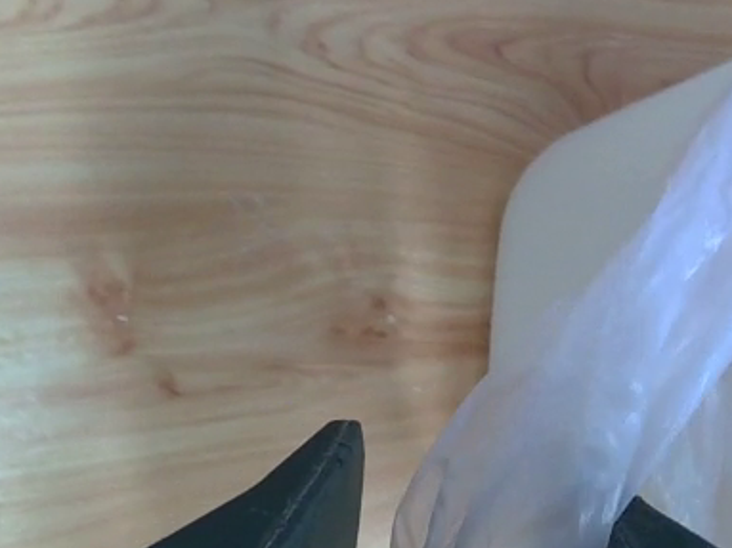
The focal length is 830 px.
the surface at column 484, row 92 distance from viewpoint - 32.1 cm
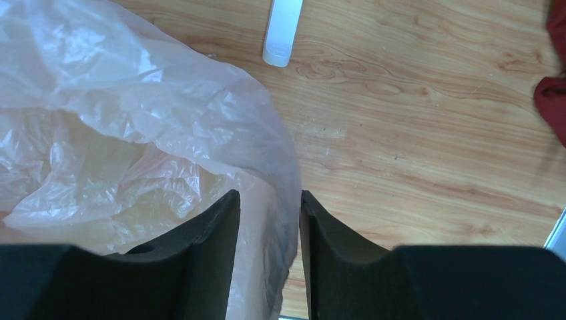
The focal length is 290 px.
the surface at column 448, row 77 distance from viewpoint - 34.8 cm
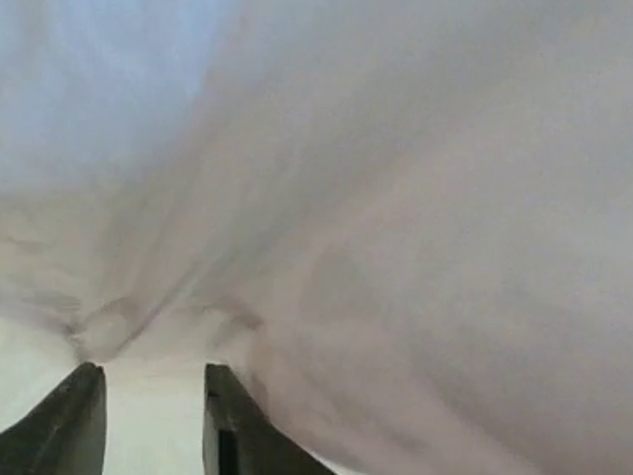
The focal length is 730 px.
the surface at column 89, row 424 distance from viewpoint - 11.8 cm
